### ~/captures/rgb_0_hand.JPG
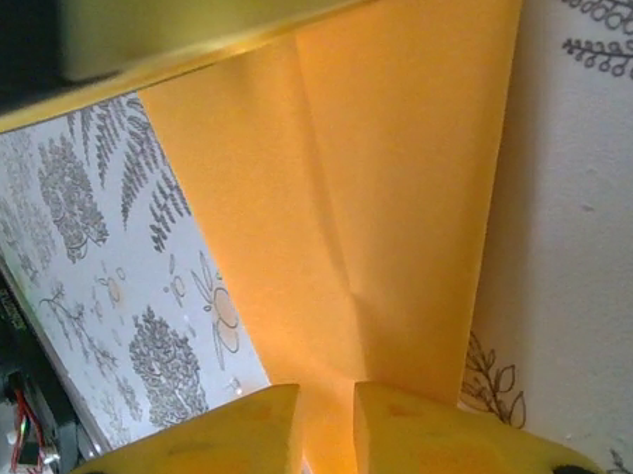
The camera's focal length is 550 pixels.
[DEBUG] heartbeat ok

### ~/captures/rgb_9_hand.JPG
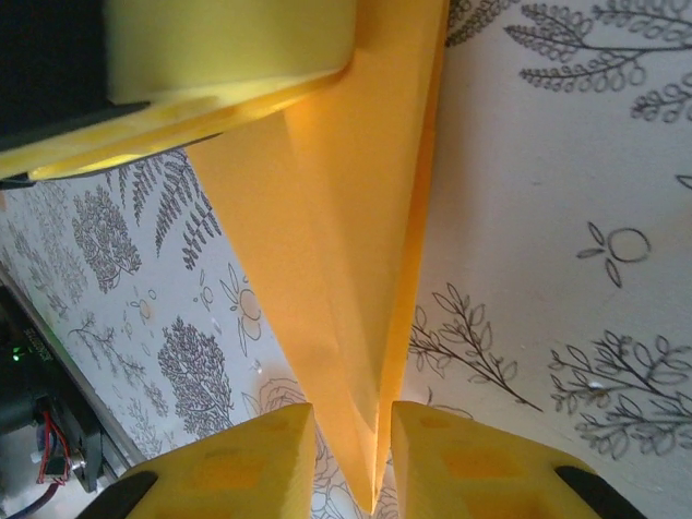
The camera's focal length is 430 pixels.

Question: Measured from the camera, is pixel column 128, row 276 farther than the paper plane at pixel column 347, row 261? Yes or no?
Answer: Yes

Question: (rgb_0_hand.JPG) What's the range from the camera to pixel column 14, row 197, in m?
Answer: 0.292

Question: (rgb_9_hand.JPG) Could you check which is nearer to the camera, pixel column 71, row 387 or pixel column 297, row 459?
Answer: pixel column 297, row 459

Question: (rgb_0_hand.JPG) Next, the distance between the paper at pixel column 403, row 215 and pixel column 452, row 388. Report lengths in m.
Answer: 0.027

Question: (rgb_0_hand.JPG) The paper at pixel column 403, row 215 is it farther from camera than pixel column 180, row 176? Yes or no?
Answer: No

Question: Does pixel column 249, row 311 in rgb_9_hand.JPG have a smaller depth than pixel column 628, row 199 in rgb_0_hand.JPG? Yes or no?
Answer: No

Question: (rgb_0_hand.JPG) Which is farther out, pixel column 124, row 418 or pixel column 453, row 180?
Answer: pixel column 124, row 418

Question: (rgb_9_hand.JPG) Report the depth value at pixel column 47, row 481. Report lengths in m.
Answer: 0.320

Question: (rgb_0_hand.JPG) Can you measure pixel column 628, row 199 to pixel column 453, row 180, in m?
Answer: 0.021

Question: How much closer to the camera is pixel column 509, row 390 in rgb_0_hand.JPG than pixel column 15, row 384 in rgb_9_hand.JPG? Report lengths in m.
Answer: 0.228

